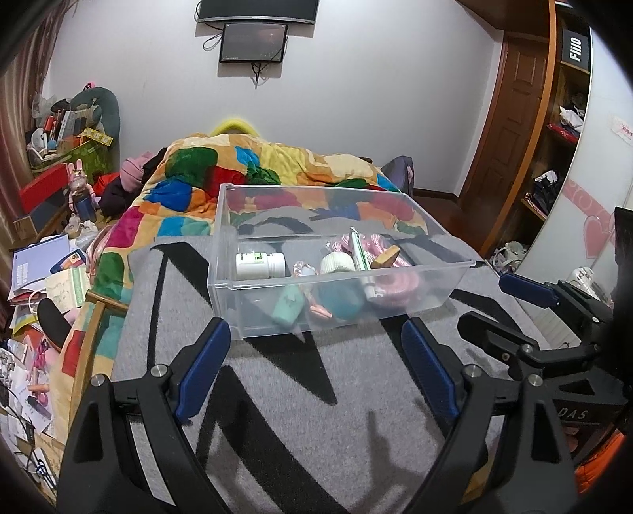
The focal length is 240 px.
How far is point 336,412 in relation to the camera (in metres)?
0.157

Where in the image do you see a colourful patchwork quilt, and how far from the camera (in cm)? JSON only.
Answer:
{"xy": [191, 166], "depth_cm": 58.8}

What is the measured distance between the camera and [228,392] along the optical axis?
0.156m

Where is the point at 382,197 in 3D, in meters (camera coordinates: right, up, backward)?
(0.091, 0.081, -0.323)

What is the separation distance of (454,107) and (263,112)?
1627 millimetres

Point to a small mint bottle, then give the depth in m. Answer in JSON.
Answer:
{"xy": [289, 310], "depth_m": 0.183}

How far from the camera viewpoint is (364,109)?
5.023ft

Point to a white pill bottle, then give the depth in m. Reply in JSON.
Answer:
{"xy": [259, 265], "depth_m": 0.230}

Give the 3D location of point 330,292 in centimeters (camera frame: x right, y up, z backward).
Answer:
(1.1, -2.8, -18.2)

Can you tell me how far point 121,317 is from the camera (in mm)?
301

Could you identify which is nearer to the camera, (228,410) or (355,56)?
(228,410)

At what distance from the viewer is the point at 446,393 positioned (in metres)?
0.061

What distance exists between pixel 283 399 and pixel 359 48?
6.135ft

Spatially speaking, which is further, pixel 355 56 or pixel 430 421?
pixel 355 56

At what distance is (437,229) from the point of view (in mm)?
273

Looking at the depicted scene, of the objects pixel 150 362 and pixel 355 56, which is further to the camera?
pixel 355 56

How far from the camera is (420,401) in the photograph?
16.9 centimetres

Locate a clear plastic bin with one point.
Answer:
(435, 295)

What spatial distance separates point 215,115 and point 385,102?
3.991ft

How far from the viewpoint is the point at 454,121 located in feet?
5.583

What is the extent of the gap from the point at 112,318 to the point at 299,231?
1.142ft

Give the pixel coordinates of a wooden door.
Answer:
(514, 119)
